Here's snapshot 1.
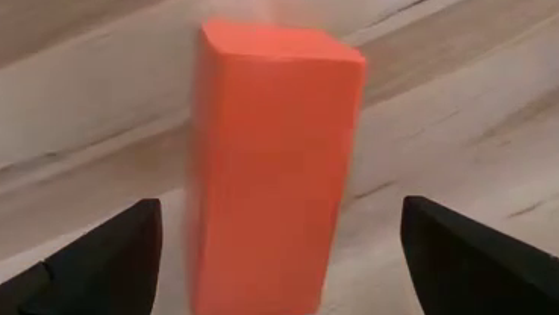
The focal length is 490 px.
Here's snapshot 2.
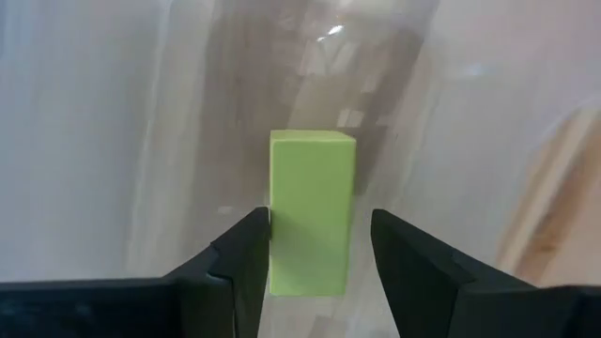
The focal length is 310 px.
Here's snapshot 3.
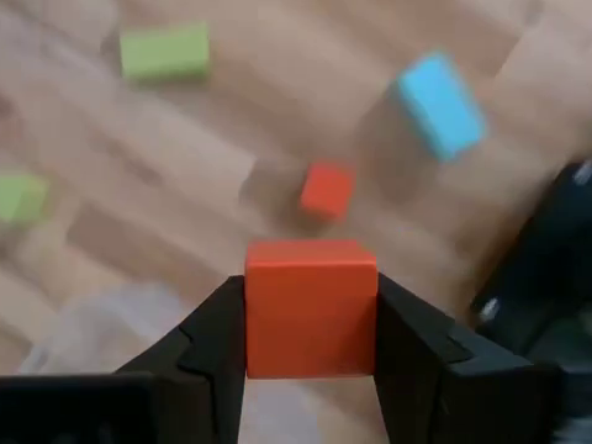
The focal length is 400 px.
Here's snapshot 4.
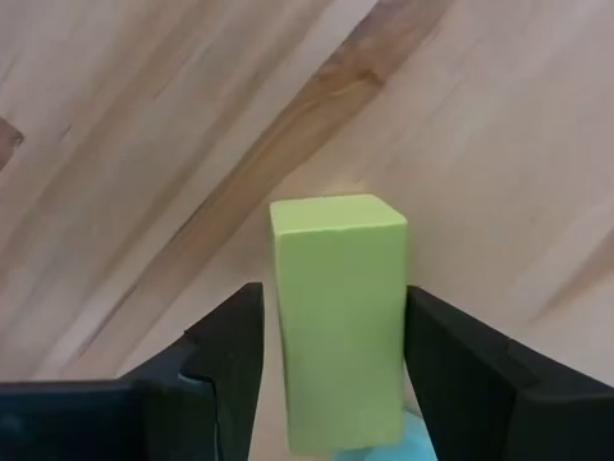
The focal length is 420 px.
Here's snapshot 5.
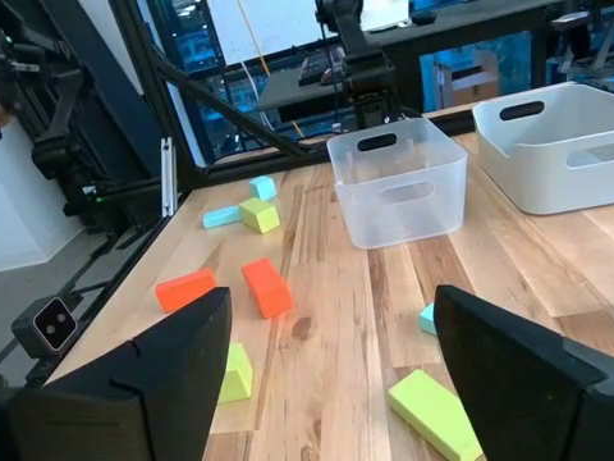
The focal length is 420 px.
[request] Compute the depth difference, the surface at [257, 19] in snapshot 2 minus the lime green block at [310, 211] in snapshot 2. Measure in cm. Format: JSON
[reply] {"estimate_cm": 2.8}
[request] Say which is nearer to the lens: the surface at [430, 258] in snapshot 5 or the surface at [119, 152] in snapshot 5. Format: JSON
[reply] {"estimate": "surface at [430, 258] in snapshot 5"}
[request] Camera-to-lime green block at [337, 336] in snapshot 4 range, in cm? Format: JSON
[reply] {"estimate_cm": 9.6}
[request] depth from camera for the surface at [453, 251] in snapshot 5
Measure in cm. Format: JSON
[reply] {"estimate_cm": 42.3}
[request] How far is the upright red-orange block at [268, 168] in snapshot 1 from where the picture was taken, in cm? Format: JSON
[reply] {"estimate_cm": 9.9}
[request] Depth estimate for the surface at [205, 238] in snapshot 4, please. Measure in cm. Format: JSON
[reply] {"estimate_cm": 11.9}
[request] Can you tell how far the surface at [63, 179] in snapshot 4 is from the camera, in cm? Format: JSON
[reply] {"estimate_cm": 11.0}
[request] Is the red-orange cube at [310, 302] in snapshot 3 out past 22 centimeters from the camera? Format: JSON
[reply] {"estimate": false}
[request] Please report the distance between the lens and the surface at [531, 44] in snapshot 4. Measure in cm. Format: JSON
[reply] {"estimate_cm": 11.2}
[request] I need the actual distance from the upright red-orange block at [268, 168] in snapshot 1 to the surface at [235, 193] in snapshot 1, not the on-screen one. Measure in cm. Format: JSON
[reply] {"estimate_cm": 0.8}
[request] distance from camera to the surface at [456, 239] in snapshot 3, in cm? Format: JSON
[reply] {"estimate_cm": 29.9}
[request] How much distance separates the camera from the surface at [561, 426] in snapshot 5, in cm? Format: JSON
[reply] {"estimate_cm": 6.4}
